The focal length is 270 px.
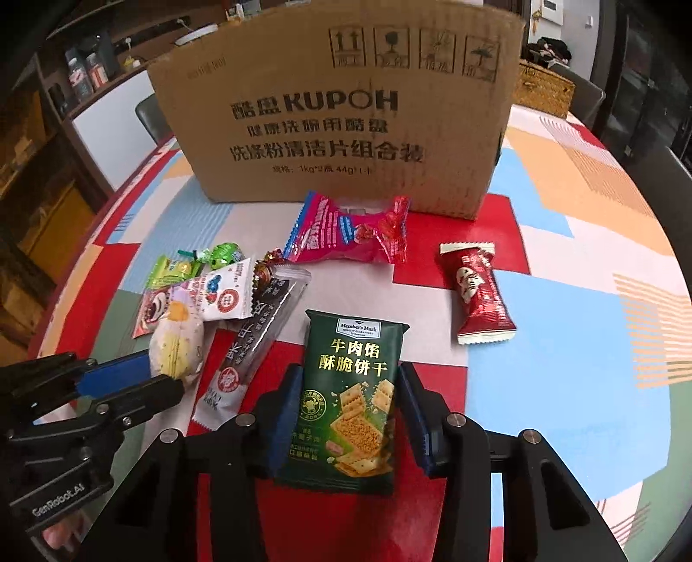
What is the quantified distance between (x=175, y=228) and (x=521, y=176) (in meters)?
0.34

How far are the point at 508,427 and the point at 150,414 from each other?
0.18 m

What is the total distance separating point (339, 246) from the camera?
15.3 cm

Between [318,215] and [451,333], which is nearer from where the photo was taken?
[451,333]

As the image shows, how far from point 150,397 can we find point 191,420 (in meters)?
0.04

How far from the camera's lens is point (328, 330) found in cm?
12.2

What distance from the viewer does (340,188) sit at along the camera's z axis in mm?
176

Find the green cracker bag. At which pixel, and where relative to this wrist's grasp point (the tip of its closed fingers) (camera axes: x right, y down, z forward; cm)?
[350,401], offset (-0.1, 0.7, -2.2)

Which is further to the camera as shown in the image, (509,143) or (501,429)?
(509,143)

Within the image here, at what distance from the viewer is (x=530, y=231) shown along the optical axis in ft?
0.56

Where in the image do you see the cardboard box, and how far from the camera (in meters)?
(337, 113), 0.122 meters

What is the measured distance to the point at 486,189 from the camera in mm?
147

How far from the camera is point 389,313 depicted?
14.8 centimetres

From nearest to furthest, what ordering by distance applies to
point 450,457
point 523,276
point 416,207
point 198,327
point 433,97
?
point 450,457 → point 433,97 → point 198,327 → point 523,276 → point 416,207

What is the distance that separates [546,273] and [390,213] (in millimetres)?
118

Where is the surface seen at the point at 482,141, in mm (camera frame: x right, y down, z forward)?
(73, -87, 116)

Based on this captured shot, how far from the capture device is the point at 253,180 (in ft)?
0.59

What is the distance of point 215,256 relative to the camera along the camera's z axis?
0.15 meters

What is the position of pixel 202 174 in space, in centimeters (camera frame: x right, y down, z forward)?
(-12.3, -10.3, 18.1)
